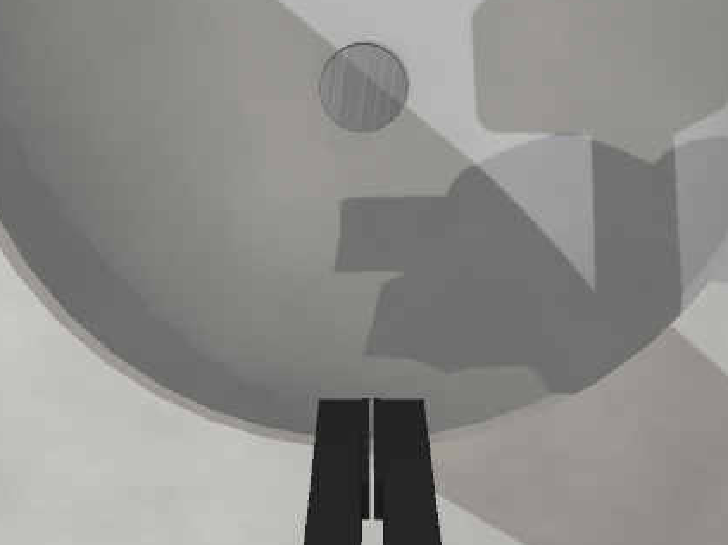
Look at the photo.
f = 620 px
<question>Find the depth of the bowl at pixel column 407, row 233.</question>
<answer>about 16.0 cm</answer>
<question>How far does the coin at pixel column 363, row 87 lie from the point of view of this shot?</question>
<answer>about 14.1 cm</answer>
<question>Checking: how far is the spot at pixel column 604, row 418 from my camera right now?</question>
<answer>about 19.8 cm</answer>
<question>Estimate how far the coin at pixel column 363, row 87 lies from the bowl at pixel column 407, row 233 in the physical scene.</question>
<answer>about 3.9 cm</answer>
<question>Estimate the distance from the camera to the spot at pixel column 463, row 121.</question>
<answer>about 14.8 cm</answer>
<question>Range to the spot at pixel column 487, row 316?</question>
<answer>about 15.2 cm</answer>
